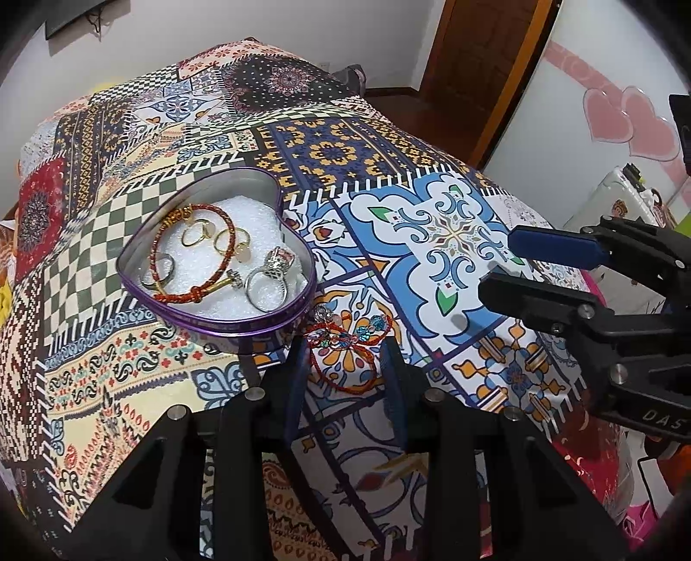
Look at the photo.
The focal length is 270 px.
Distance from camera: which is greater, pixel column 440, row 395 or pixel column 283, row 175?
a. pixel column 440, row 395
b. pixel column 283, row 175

b. pixel column 283, row 175

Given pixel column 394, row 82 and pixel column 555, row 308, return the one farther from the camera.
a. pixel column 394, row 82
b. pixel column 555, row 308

a. pixel column 394, row 82

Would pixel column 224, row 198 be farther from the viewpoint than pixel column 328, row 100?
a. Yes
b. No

b. No

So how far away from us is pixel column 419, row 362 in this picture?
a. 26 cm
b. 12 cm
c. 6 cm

b. 12 cm

